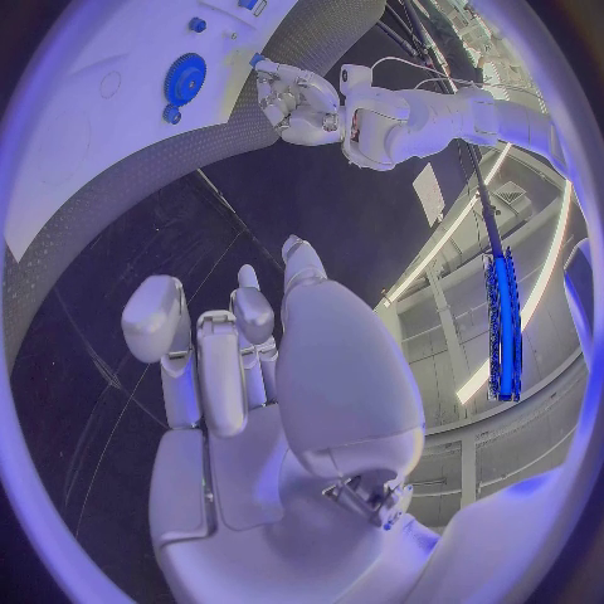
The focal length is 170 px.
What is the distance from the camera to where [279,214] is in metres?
0.897

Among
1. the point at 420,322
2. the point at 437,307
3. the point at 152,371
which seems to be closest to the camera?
the point at 152,371

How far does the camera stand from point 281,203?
0.871 metres

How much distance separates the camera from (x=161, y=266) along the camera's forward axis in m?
0.564

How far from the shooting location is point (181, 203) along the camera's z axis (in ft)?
2.097

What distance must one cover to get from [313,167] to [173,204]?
0.717 meters

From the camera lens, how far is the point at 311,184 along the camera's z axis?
0.832 m

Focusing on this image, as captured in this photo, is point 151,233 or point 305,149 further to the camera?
point 305,149

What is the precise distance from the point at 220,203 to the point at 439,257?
3.105 m

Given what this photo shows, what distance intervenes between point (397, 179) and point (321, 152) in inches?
18.34

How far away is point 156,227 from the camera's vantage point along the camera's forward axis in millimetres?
551

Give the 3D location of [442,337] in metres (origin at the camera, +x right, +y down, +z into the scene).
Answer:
(2.278, 0.459, 2.049)

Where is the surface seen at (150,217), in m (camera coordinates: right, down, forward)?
(-0.624, -0.288, 0.530)

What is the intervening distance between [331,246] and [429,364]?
2.448m

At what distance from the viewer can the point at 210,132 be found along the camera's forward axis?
9.61 inches

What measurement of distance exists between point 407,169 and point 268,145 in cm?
81.0

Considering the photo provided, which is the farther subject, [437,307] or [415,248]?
[437,307]

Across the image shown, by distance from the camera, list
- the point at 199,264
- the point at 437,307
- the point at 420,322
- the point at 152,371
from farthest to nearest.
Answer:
1. the point at 420,322
2. the point at 437,307
3. the point at 199,264
4. the point at 152,371

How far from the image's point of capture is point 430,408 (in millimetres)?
1847

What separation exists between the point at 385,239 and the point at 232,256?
0.906 metres

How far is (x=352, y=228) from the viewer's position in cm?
93.3

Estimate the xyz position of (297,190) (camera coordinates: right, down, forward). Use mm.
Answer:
(5, -480, 845)

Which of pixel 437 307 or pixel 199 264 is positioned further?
pixel 437 307
